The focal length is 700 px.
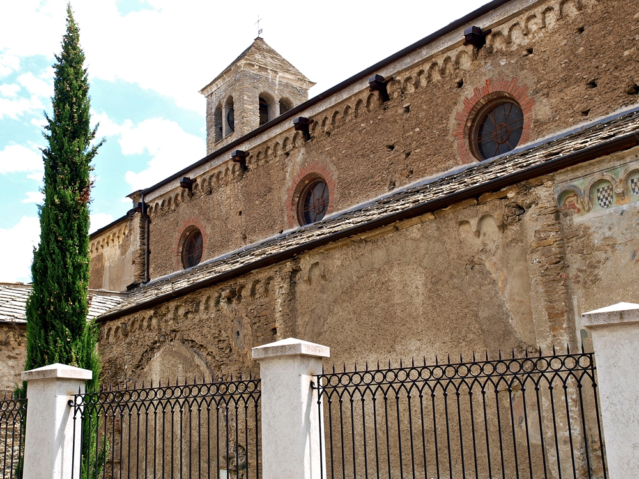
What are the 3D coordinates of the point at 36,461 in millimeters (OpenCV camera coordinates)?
(-2940, 2309, 7316)

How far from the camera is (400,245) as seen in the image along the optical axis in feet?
33.1

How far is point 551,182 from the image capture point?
8531mm

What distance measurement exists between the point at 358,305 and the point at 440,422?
2.24 metres

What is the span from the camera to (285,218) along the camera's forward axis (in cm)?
1460

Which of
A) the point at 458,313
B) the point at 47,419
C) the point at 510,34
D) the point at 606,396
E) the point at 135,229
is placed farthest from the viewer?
the point at 135,229

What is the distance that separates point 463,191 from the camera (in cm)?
914

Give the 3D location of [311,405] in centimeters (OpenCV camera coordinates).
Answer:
(-7, 142, 602)

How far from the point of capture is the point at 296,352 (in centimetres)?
592

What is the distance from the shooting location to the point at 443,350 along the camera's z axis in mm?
9211

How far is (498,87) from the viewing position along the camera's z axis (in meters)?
11.3

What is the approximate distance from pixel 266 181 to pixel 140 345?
14.4ft

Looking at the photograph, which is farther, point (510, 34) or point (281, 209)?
point (281, 209)

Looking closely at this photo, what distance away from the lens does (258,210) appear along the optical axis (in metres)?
15.3

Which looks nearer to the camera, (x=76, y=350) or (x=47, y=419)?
(x=47, y=419)

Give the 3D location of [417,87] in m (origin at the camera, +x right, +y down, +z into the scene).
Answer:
(1.73, -2.68, 12.44)

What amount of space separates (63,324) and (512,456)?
7170 millimetres

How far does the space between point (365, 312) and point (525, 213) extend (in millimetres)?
2873

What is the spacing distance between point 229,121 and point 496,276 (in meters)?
17.3

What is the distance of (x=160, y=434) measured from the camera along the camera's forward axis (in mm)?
13039

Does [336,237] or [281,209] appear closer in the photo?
[336,237]

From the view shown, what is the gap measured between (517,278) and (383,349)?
2266 millimetres

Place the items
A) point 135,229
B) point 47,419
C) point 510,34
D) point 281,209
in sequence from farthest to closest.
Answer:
point 135,229 → point 281,209 → point 510,34 → point 47,419
